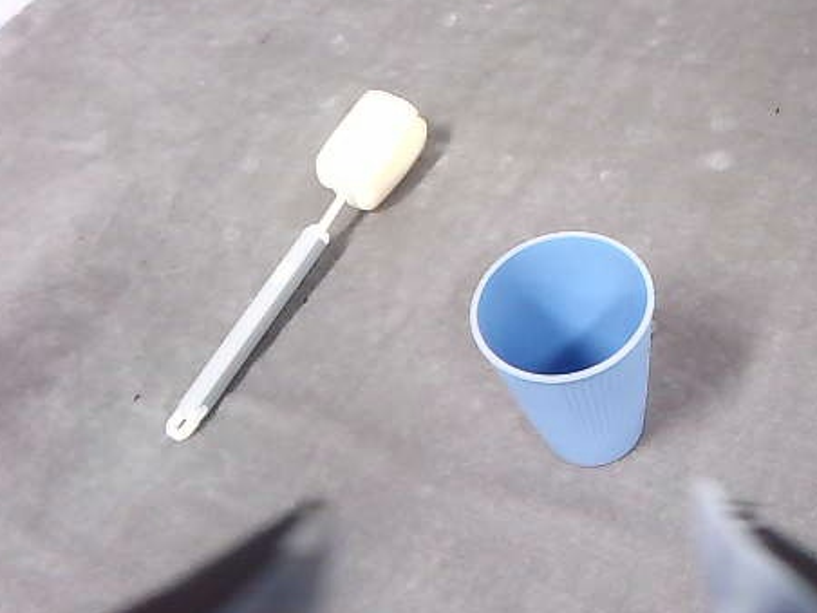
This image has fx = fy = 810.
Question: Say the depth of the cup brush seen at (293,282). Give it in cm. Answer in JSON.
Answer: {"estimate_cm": 53.2}

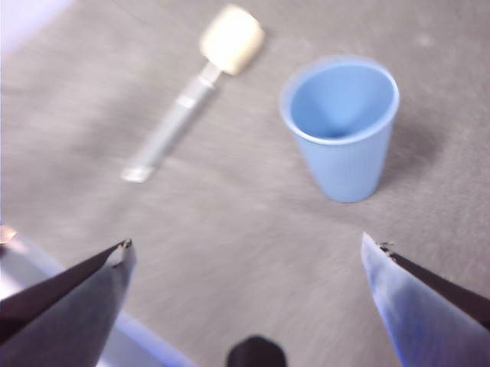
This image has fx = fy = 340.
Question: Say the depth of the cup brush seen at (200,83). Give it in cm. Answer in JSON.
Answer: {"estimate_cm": 47.3}

